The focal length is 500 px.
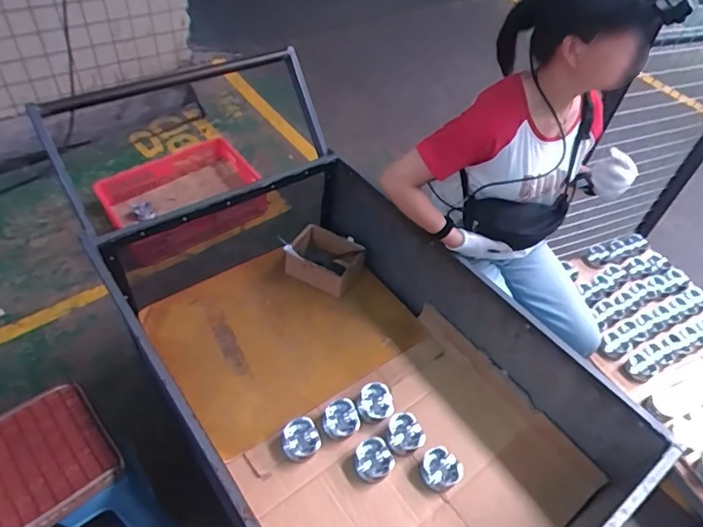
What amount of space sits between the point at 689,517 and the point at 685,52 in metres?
1.317

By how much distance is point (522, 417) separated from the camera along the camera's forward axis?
1.217 metres

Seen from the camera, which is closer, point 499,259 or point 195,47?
point 499,259

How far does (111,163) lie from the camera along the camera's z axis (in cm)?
210.2

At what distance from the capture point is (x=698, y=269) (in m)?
2.234

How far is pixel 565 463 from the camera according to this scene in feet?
3.749

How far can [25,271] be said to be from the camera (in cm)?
171.0

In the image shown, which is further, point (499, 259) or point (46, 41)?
point (46, 41)

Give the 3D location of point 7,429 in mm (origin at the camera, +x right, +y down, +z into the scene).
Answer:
(-713, 343, 1026)

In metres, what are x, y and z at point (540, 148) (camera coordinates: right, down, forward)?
(0.426, -0.260, 1.117)

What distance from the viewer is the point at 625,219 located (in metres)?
1.918

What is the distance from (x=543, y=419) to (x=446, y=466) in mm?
278

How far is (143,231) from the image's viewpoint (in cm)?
115.2

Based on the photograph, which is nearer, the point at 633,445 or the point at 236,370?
the point at 633,445

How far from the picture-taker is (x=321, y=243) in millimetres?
1513

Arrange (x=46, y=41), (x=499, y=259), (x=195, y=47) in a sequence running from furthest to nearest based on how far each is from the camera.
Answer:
1. (x=195, y=47)
2. (x=46, y=41)
3. (x=499, y=259)

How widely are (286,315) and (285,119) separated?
1.418 meters

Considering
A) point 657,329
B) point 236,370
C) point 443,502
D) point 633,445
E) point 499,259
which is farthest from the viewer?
point 657,329

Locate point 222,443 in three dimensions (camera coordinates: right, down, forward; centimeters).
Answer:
(-29.3, 41.1, 112.8)

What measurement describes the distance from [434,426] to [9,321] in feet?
4.579

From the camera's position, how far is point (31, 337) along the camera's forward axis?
1.553 meters

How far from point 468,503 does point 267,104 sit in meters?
1.958

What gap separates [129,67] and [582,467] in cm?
227.7
